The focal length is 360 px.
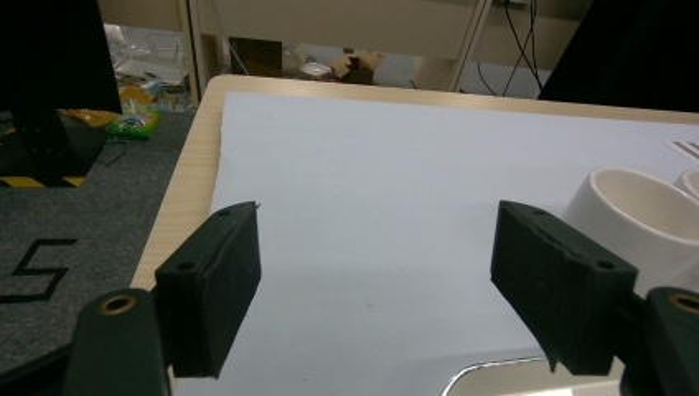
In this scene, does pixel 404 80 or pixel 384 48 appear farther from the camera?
pixel 404 80

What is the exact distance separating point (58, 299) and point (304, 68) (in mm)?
1654

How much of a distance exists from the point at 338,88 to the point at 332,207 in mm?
239

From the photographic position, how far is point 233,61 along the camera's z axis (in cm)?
175.1

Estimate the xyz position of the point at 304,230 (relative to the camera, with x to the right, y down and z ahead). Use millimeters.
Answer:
(-29, 21, 237)

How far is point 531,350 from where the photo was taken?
0.192m

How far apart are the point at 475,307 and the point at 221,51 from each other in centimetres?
190.9

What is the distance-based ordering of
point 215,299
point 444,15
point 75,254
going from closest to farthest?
point 215,299 < point 75,254 < point 444,15

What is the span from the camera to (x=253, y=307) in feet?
0.622

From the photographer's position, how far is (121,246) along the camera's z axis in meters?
1.035

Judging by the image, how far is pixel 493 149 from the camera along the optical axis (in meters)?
0.353

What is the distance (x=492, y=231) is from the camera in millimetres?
260

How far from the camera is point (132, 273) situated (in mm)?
974

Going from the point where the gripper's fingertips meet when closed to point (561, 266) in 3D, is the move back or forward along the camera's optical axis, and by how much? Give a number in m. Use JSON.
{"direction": "back", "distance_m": 0.038}

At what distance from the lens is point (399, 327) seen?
0.632 ft

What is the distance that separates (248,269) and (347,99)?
329mm

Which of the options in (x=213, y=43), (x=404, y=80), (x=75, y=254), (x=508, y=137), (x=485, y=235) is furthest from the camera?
(x=404, y=80)

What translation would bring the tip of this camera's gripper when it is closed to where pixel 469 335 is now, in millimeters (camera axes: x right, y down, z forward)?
(56, 67, 81)

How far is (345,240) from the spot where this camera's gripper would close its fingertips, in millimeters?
125

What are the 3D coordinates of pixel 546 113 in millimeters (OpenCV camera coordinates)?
(259, -112, 467)

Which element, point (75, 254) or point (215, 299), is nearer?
point (215, 299)

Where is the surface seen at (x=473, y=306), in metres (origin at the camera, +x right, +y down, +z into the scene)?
(0.073, 0.063, 0.209)

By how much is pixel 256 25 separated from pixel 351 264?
1.509m

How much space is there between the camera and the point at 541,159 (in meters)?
0.351

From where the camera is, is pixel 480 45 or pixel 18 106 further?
pixel 480 45

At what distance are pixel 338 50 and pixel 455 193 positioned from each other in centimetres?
219.2

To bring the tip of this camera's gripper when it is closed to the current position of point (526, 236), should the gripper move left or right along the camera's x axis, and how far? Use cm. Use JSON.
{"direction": "right", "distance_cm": 3.4}
